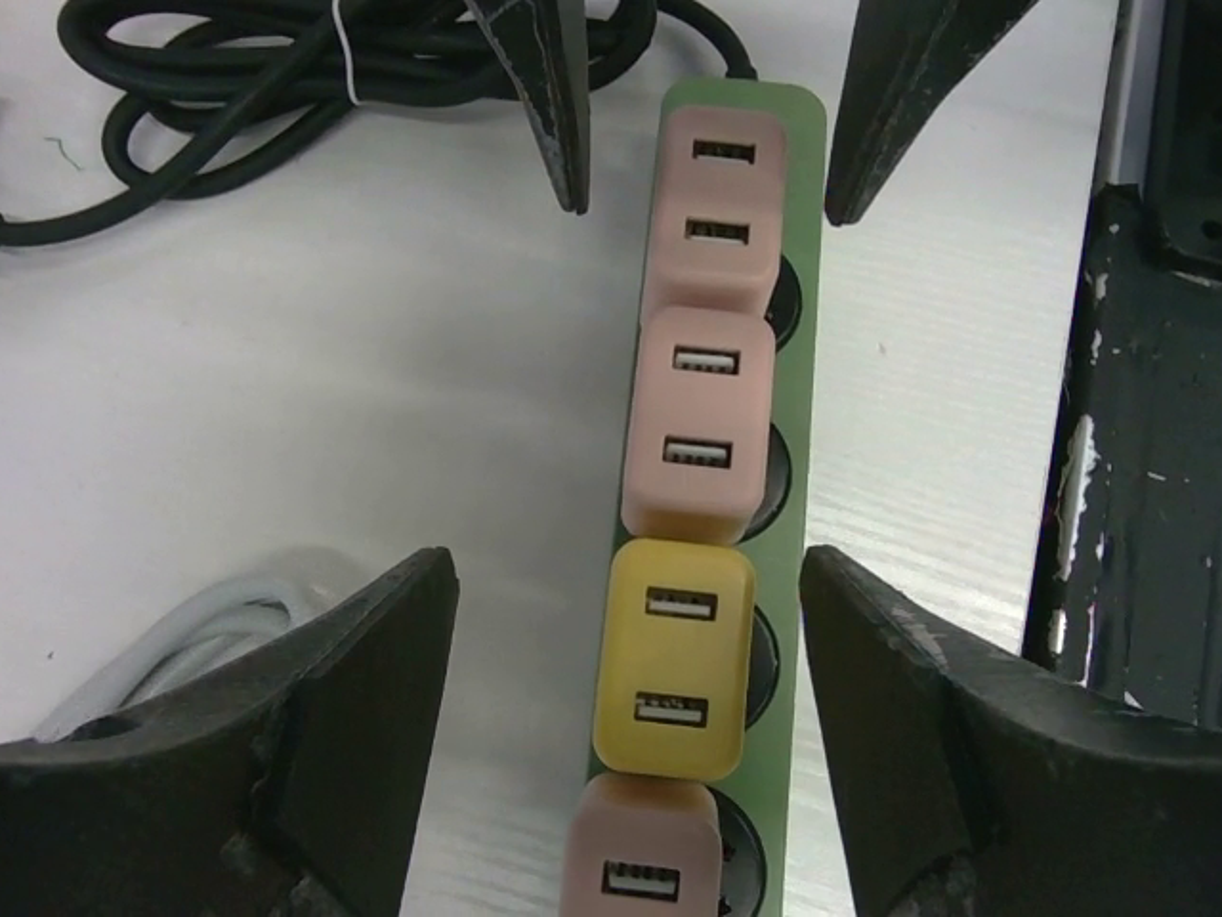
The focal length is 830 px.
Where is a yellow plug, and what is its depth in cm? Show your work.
Pixel: (676, 631)
Opposite edges: (664, 775), (689, 546)
Size in pixels = √((689 - 664)² + (775 - 546)²) = 230 px
Actual size ≈ 3.9 cm
Depth = focal length · actual size / size in pixels = 830 · 3.9 / 230 = 14.1 cm
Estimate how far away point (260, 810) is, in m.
0.071
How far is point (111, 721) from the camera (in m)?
0.076
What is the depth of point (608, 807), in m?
0.136
